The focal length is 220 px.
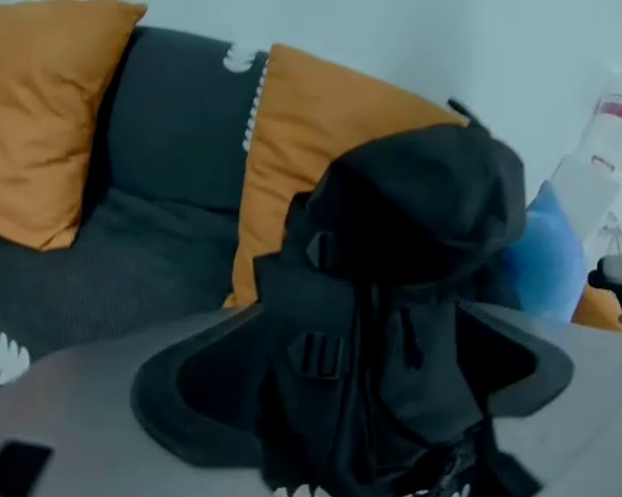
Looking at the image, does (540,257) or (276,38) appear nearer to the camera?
(540,257)

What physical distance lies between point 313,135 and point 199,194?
25.7 cm

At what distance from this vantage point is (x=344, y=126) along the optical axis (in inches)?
9.49

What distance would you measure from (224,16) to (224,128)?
8.11 inches

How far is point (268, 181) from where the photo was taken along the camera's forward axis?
0.26 meters

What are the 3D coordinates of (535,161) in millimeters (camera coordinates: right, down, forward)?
(773, -272, 468)

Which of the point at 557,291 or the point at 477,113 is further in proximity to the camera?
the point at 477,113

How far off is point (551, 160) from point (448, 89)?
1.986ft

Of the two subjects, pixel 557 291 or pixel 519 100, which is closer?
pixel 557 291

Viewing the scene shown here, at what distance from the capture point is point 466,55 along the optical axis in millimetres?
279

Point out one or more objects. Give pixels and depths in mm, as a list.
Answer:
- orange cushion (315,144): 244 mm

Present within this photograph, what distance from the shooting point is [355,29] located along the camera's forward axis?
270 millimetres

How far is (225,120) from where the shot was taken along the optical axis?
0.32 metres

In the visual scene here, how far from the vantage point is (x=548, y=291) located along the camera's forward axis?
0.22 m

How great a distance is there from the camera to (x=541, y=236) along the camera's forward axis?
23.6 cm

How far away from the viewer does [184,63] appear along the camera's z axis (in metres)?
0.27

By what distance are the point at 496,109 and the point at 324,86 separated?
50.0cm

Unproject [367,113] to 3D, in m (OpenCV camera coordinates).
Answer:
(0.069, -0.176, 0.244)
